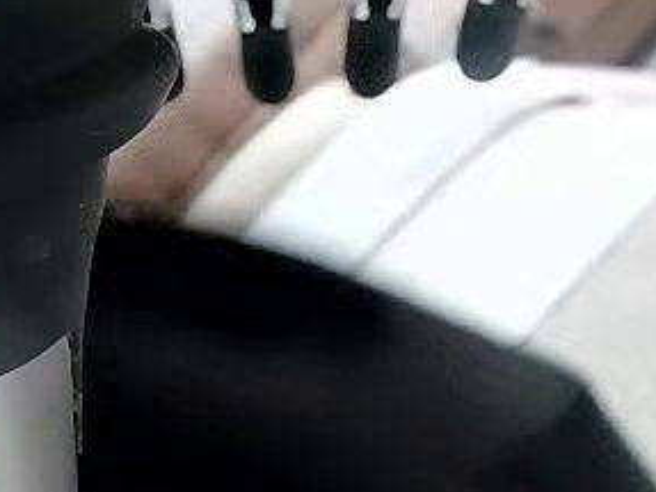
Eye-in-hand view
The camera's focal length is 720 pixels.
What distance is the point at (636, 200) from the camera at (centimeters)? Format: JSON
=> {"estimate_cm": 55.9}
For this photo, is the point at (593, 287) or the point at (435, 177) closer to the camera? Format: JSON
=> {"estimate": "point at (593, 287)"}
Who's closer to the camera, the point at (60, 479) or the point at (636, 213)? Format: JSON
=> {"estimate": "point at (60, 479)"}
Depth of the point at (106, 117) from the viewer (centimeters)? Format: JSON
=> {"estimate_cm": 6.3}
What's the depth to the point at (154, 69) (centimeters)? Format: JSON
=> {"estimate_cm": 6.8}
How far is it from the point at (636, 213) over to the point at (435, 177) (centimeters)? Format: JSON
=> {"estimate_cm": 30.0}
